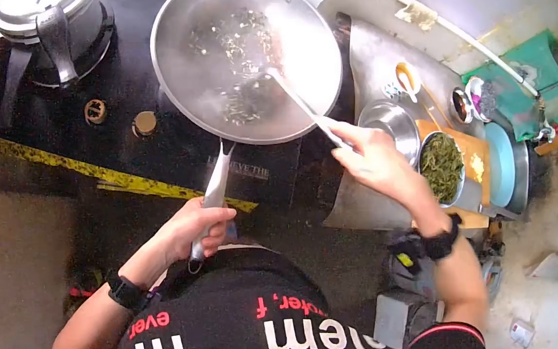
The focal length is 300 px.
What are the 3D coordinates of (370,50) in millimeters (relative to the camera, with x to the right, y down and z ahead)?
(247, -310, 699)

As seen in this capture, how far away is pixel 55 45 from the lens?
299 mm

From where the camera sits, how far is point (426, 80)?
768 millimetres

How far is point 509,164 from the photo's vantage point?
37.92 inches

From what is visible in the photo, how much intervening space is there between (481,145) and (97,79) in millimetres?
1084

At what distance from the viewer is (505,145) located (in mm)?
983

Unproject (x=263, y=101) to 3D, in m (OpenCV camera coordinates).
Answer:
(-0.028, -0.142, 0.570)

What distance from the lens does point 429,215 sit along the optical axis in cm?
31.7

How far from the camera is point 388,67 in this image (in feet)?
2.348

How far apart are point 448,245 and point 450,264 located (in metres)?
0.027

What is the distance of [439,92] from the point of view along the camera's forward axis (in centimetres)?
77.4

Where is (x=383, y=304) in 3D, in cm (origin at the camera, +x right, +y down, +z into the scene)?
(58.7, 70.5, 144.9)

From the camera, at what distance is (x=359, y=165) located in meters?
0.359

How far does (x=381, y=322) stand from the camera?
1.444 metres
